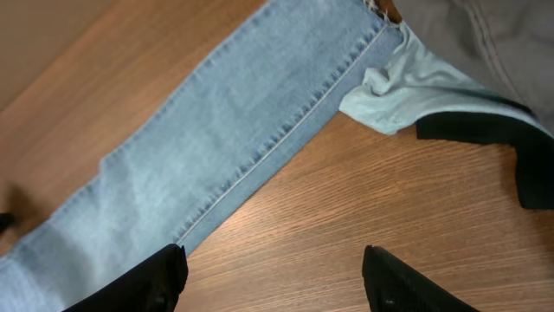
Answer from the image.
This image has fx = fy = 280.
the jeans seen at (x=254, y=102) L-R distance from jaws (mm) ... left: 23
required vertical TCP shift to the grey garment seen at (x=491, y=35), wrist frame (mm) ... up: 67
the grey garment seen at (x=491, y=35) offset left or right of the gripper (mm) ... right: 138
